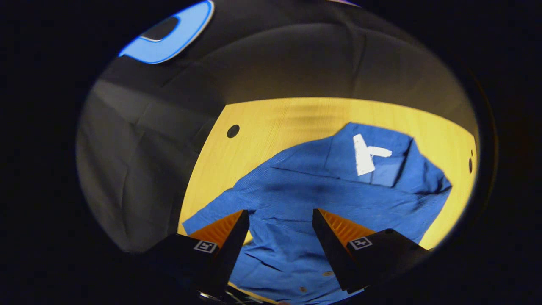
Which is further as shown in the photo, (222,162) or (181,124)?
(181,124)

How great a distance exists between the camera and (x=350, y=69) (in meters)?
0.178

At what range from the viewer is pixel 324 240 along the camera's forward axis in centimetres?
9.5

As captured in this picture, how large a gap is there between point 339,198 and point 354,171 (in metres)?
0.066

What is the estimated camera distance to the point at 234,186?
1.089 feet

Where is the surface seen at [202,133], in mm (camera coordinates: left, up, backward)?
(394, 146, -689)

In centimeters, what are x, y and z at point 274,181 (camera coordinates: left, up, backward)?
(-0.5, -6.2, -28.8)

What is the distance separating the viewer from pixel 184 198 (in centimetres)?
42.9

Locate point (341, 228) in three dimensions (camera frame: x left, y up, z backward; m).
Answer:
(-0.060, -0.070, -0.089)

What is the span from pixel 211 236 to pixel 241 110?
45.4cm

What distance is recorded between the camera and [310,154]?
0.281 metres

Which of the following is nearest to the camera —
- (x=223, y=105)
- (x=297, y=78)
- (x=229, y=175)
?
(x=297, y=78)

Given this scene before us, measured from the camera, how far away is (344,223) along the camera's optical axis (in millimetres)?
98

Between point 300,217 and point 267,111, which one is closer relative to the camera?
point 300,217

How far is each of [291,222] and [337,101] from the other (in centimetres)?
34.5

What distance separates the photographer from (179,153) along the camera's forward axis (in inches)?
26.46

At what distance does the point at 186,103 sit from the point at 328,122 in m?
0.587

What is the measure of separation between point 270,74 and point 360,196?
1.161 feet

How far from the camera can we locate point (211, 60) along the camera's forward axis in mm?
222

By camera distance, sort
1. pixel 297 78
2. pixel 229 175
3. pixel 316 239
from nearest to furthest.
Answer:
pixel 316 239
pixel 297 78
pixel 229 175

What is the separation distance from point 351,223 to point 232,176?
0.320m

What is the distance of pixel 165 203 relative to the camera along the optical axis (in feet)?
2.091
